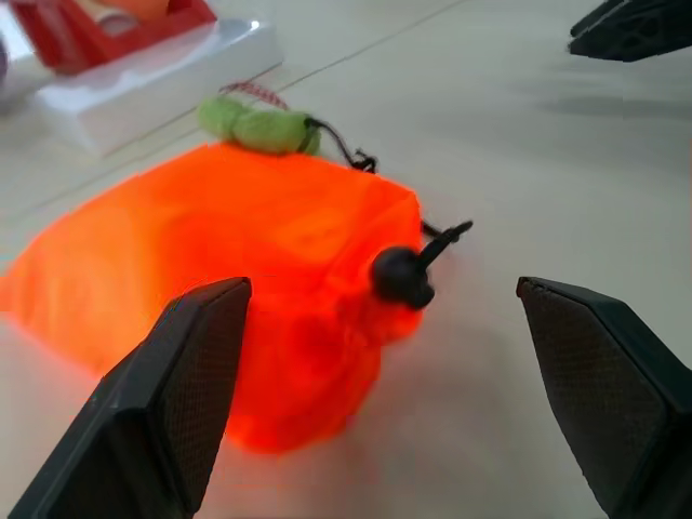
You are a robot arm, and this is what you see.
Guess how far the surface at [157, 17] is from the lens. Around 16.6 in
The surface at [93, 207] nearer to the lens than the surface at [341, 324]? No
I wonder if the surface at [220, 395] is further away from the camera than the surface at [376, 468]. No
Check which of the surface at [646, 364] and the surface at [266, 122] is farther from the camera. The surface at [266, 122]
